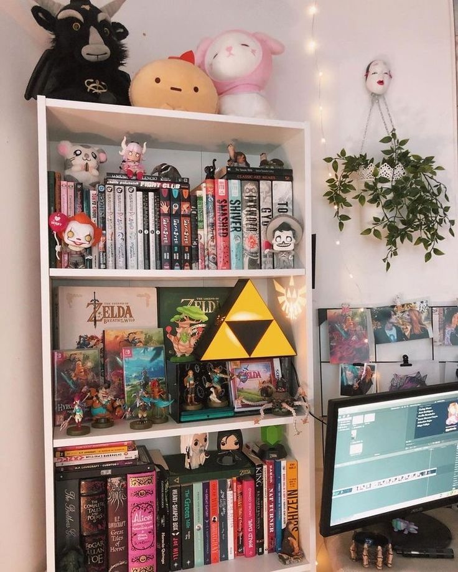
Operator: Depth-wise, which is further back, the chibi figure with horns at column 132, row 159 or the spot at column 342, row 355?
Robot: The spot at column 342, row 355
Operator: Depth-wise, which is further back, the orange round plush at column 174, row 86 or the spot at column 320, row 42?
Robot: The spot at column 320, row 42
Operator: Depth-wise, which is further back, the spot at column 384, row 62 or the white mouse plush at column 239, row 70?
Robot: The spot at column 384, row 62
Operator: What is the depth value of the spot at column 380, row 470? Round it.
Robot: Approx. 168 cm
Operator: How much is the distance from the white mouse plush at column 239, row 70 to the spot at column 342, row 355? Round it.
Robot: Approx. 75 cm
